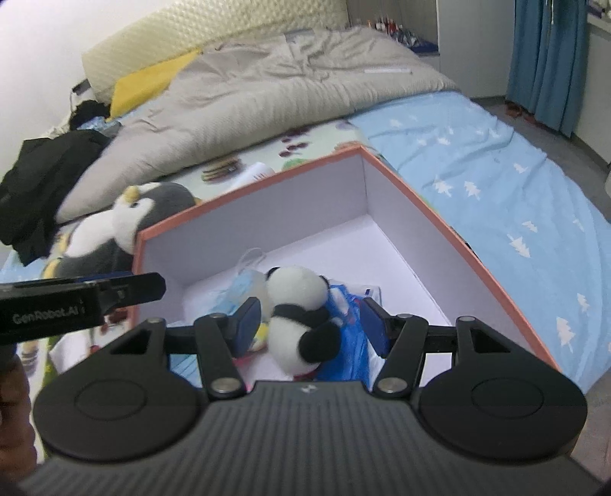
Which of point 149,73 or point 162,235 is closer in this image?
point 162,235

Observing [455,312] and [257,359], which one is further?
[257,359]

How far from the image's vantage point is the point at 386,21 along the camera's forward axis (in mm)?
1479

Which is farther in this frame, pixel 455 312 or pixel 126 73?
pixel 126 73

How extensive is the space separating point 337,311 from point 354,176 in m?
0.19

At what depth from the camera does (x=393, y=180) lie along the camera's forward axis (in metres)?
0.29

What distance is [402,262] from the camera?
1.151 ft

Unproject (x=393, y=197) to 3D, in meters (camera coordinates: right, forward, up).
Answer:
(0.095, 0.310, 0.044)

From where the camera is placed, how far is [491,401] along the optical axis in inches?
1.72

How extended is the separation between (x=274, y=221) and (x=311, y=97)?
378mm

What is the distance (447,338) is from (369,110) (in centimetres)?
67.8

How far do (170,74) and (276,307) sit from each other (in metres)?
1.68

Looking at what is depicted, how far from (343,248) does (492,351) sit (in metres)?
0.32

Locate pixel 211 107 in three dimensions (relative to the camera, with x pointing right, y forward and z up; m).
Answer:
(-0.249, 0.633, 0.324)

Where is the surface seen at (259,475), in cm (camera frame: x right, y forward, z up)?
(-0.8, 3.2, -3.8)

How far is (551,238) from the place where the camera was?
318 millimetres

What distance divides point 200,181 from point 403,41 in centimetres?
159.0

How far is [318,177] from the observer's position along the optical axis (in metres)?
0.35

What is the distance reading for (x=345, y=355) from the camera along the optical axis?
0.23 meters

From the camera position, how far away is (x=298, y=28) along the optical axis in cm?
145.6

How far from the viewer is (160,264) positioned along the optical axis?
1.118 feet

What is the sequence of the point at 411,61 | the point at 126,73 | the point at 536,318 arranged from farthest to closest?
the point at 126,73 > the point at 411,61 > the point at 536,318

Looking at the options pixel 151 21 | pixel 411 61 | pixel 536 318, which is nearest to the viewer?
pixel 536 318
